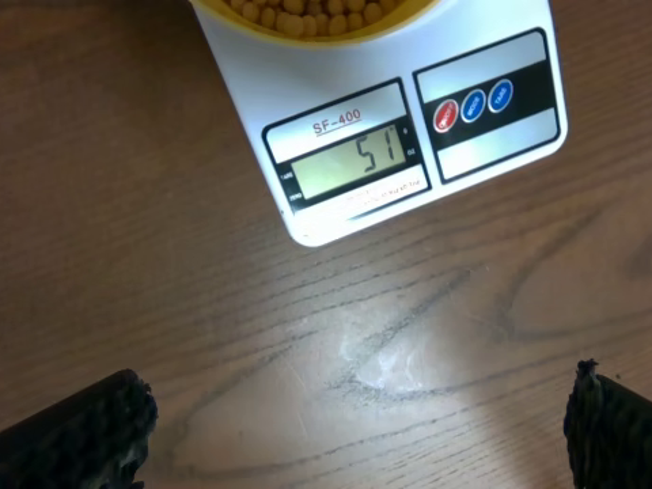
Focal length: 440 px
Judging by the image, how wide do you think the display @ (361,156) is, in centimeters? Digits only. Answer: 1.8
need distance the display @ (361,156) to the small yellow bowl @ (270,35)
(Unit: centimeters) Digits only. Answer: 7.2
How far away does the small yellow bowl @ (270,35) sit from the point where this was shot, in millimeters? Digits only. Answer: 150
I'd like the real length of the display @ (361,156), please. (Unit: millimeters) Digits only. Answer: 51
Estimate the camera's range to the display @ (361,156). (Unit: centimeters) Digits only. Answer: 20.7
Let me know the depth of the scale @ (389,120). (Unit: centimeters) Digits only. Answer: 20.4
